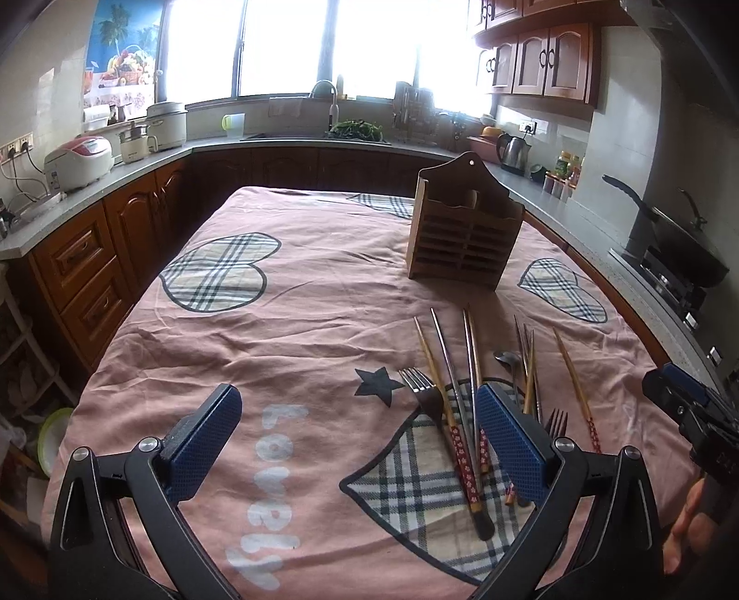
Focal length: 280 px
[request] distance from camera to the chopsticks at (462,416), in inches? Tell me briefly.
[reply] The camera sees the chopsticks at (462,416) at a depth of 8.8 in.
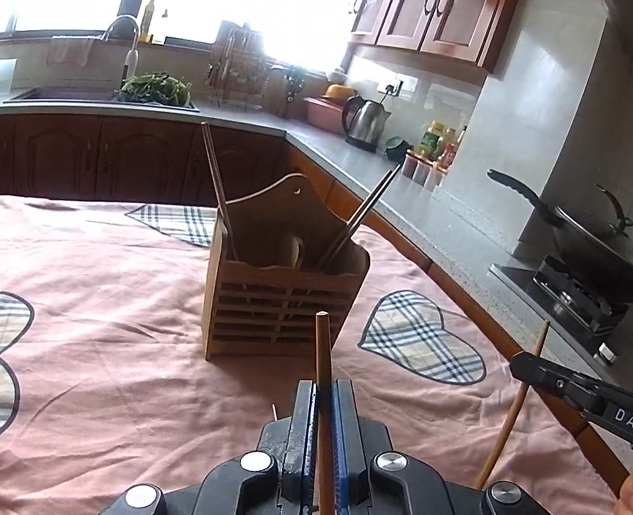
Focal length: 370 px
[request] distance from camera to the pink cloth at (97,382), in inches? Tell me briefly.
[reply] The camera sees the pink cloth at (97,382) at a depth of 11.0 in.
